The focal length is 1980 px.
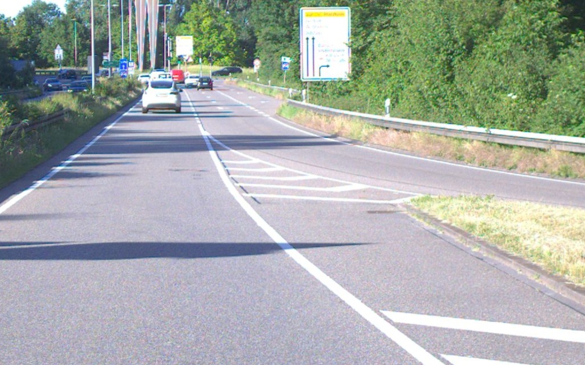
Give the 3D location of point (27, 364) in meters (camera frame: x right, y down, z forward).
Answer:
(-1.55, 1.06, 11.57)

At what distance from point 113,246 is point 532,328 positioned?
7.67m

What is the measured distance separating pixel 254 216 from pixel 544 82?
33911mm

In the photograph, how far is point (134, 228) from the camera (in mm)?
23545

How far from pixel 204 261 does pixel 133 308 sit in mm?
4244

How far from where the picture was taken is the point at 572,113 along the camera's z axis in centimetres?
5154

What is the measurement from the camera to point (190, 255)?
1945cm

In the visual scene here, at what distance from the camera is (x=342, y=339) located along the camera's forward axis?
1298 cm

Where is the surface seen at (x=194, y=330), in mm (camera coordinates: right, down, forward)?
(-665, 996, 13470)

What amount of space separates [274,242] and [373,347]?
9.01 m

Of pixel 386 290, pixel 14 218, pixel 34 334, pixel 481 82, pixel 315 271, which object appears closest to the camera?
pixel 34 334

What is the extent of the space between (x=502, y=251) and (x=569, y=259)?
7.08ft

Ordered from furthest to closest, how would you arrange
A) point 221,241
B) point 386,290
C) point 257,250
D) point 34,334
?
point 221,241
point 257,250
point 386,290
point 34,334

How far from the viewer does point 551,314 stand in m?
14.7

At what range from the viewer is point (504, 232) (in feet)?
72.7

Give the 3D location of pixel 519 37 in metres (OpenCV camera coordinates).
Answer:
(7.00, -4.45, 61.60)

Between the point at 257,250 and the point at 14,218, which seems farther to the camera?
the point at 14,218

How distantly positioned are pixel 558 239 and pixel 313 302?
617 cm

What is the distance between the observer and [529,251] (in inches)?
769

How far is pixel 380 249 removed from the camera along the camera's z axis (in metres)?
20.7

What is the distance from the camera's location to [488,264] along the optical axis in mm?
18937

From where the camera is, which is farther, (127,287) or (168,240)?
(168,240)
